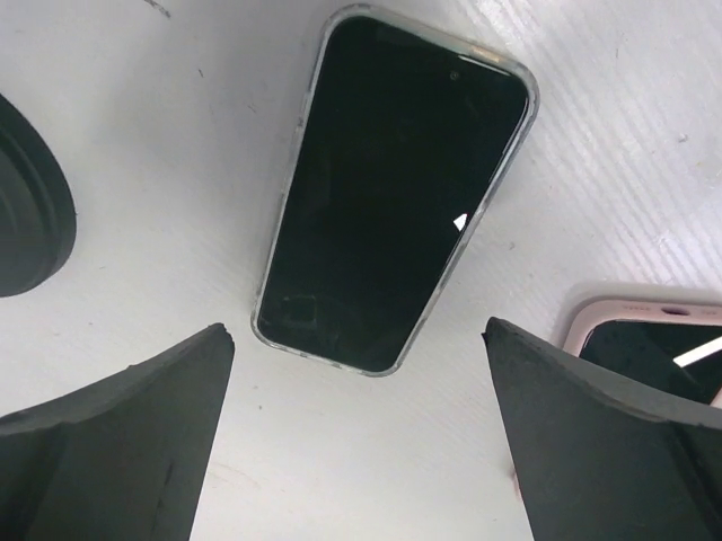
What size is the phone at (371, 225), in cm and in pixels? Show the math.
True size ~ 14.7 cm
Opposite edges: (320, 359), (444, 35)
Size in the image = sqrt((444 - 320)**2 + (359 - 35)**2) = 347 px
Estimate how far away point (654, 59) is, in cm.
14.0
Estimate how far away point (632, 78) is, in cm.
14.4
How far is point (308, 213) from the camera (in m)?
0.174
